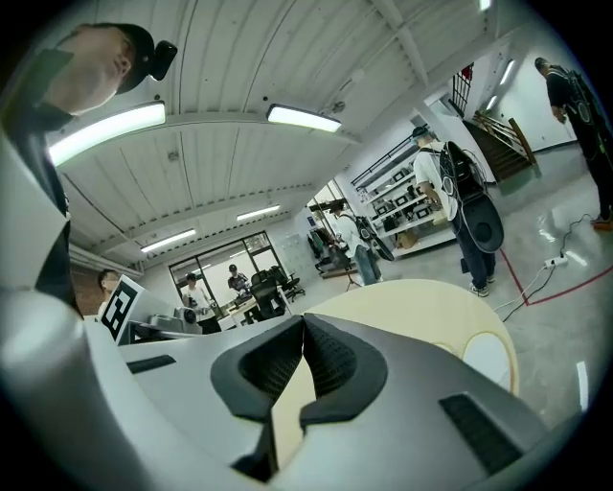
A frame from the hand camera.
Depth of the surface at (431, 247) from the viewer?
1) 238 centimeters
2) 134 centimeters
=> 1) 238 centimeters
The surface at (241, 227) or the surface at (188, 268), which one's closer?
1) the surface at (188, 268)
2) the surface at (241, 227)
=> 1) the surface at (188, 268)
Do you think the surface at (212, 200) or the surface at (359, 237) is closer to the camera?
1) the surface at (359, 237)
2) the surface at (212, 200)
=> 1) the surface at (359, 237)
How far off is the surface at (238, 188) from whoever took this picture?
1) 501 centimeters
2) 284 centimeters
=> 2) 284 centimeters
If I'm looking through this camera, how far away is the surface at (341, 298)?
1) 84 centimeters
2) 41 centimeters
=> 1) 84 centimeters
